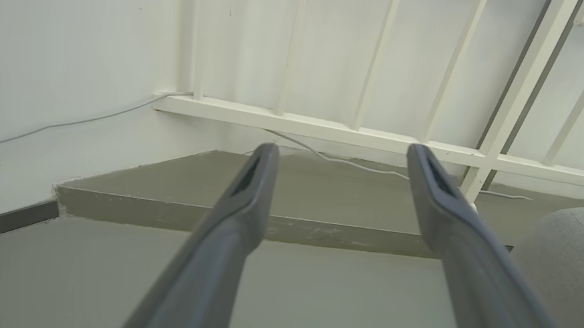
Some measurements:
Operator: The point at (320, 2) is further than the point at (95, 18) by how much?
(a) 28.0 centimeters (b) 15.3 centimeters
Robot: a
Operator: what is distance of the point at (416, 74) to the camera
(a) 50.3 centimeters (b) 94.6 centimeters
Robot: b
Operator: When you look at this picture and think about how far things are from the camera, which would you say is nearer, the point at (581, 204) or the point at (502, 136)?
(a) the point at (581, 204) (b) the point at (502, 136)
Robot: b
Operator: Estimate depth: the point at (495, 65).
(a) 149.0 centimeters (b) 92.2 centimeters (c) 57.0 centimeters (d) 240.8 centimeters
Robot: b
